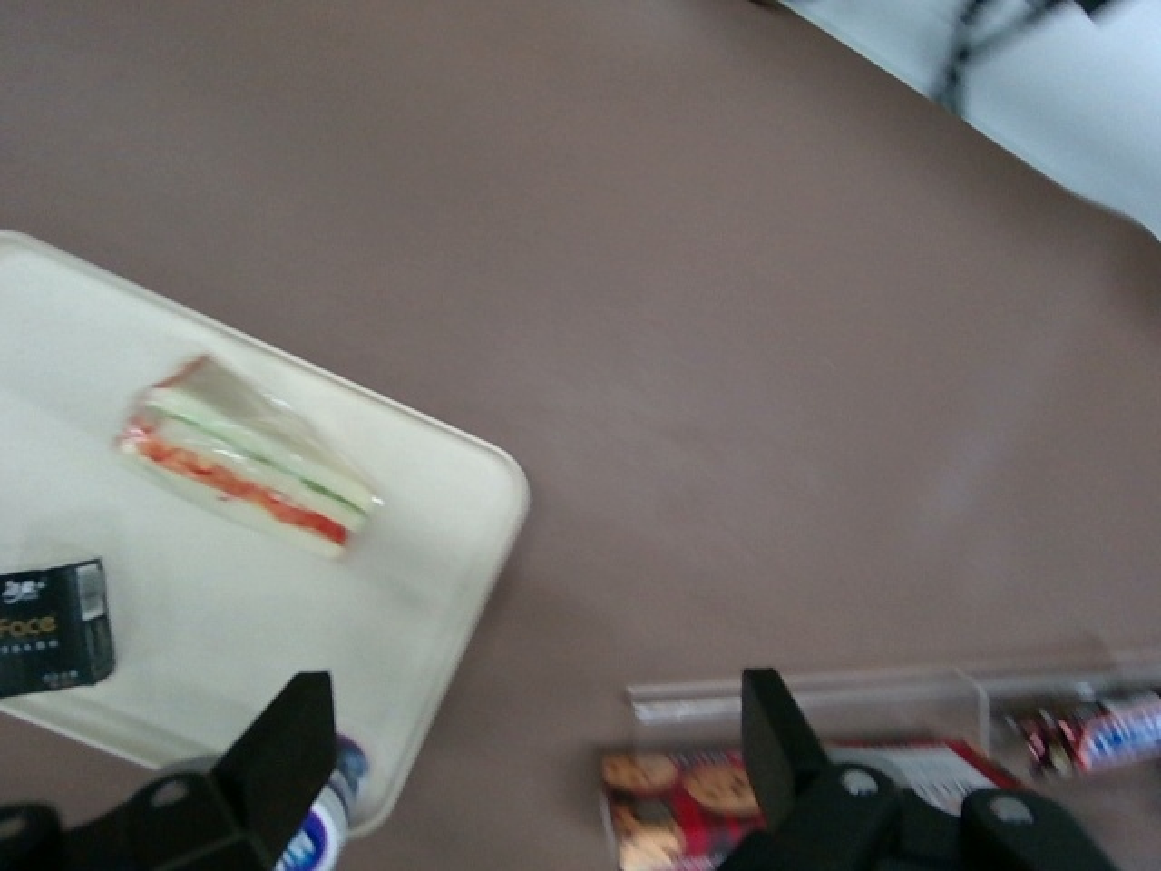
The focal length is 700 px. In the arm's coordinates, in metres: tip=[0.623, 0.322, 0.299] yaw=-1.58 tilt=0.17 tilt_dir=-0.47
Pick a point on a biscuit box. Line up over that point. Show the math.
Biscuit box: pixel (55, 612)
Spot straight below the gripper: (541, 530)
Offset right in the picture ~ -0.288 m
Offset up in the picture ~ -0.038 m
Picture right, in the arm's axes = (cos(yaw), sin(yaw)) = (cos(-1.58), sin(-1.58)) = (-0.009, -1.000)
Picture up, in the arm's axes = (-sin(yaw), cos(yaw)) = (1.000, -0.009)
Move = offset right * picture right + offset up * picture up = -0.288 * (-0.009, -1.000) + (-0.038) * (1.000, -0.009) = (-0.035, 0.288) m
Target = tip + move = (0.623, 0.322) + (-0.035, 0.288) = (0.588, 0.610) m
Distance to move = sqrt((-0.035)**2 + 0.288**2) = 0.290 m
Lined up before the move (within 0.02 m)? 0.290 >= 0.02, so no
